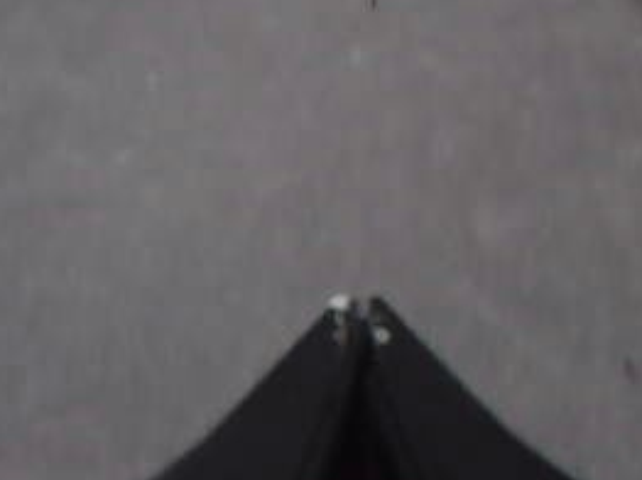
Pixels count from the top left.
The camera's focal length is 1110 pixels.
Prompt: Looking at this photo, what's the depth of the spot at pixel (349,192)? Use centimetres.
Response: 40.4 centimetres

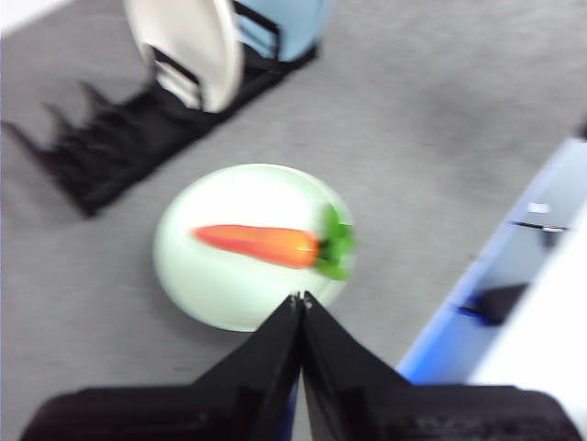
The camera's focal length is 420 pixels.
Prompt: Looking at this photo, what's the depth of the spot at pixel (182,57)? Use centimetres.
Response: 57.6 centimetres

